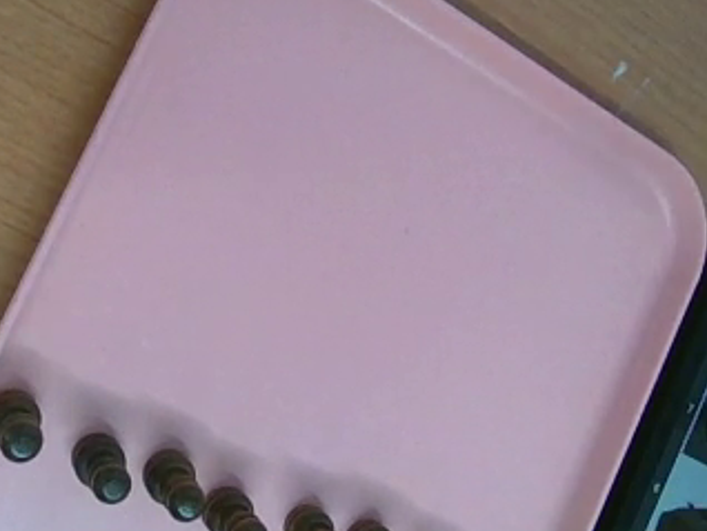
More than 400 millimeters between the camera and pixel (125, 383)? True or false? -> false
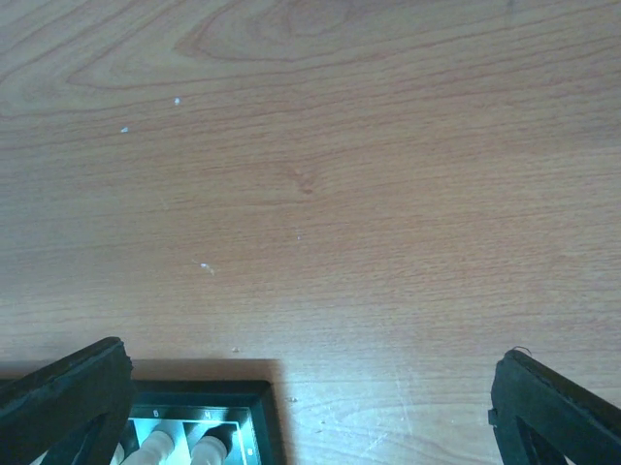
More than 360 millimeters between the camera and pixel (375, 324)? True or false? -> false
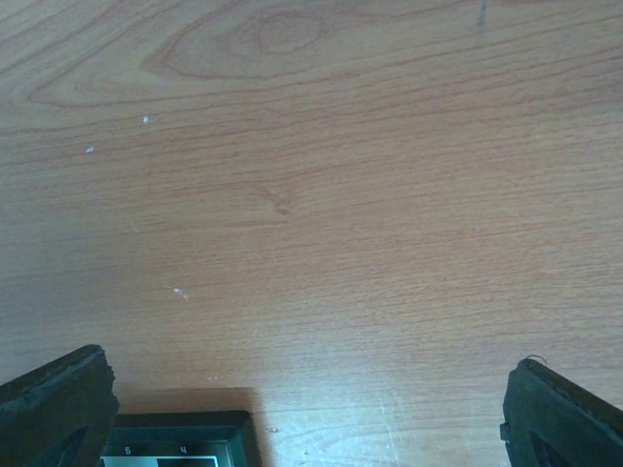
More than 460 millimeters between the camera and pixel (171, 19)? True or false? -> false
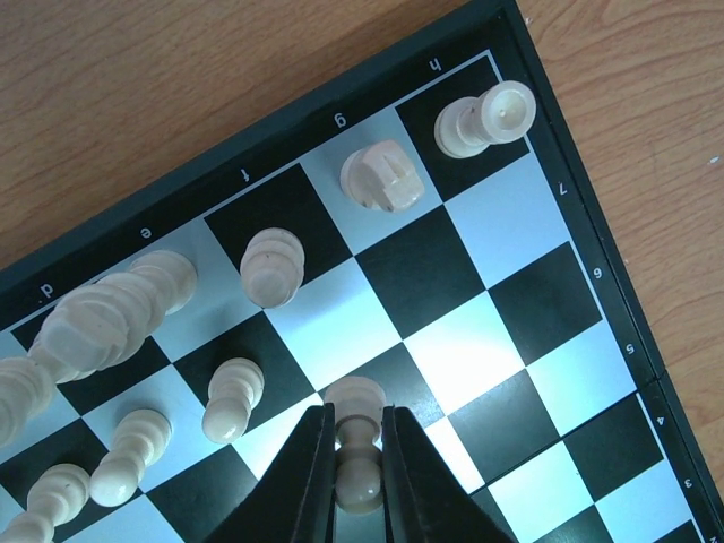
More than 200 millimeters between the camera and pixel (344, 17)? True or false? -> false
